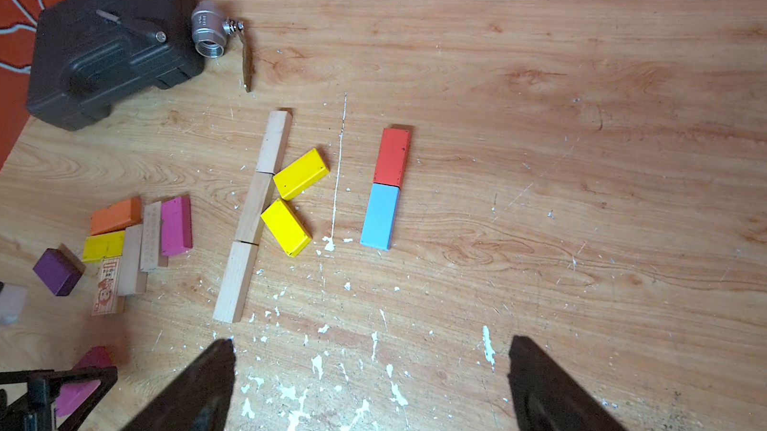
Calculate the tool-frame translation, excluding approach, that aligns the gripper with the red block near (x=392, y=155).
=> Right 0.019 meters and down 0.052 meters
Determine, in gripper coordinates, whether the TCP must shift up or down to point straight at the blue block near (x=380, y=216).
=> Down
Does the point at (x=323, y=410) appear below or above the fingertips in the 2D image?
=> Below
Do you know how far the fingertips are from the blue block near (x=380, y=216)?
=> About 0.236 meters
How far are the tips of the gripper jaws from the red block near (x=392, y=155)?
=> About 0.265 meters
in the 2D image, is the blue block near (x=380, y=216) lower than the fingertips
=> No
